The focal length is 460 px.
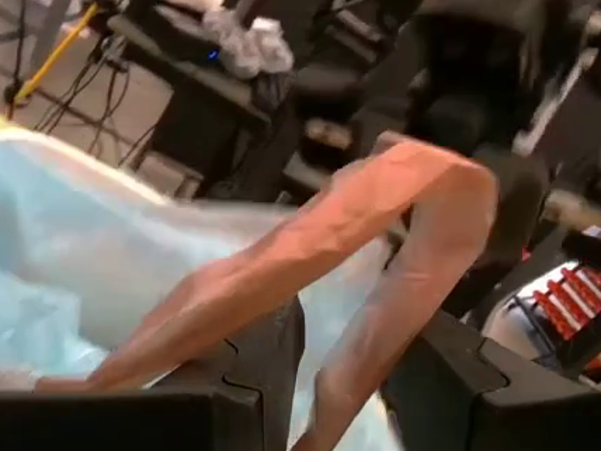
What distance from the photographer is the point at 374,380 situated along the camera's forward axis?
0.08 m

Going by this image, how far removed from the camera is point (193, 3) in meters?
1.00

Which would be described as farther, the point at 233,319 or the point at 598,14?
the point at 598,14

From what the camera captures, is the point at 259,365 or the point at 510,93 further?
the point at 510,93

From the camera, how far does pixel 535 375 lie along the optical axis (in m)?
0.06

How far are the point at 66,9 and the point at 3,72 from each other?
60.9 cm

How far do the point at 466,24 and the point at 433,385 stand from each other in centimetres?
16.0

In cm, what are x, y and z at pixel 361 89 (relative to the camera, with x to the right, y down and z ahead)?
(3.1, -7.0, 23.2)

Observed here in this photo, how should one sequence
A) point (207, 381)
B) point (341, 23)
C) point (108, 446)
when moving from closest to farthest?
point (108, 446), point (207, 381), point (341, 23)

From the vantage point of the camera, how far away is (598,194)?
18.5cm

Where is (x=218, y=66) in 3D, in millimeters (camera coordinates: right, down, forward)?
(-162, -313, 894)

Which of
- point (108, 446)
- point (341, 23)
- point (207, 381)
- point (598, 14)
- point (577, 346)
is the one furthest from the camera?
point (577, 346)

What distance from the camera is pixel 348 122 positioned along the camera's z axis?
23.8cm

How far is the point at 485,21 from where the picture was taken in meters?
0.18

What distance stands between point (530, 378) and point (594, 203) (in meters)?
0.16

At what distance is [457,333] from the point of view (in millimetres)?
76

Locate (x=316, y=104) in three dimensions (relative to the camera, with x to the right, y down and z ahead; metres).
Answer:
(0.009, -0.064, 0.242)

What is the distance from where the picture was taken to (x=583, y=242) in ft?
0.65

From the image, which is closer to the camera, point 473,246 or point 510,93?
point 473,246

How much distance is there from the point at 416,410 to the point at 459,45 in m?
0.16

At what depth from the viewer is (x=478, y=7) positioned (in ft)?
0.59

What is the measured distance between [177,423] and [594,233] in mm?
208

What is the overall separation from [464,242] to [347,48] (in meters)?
0.46
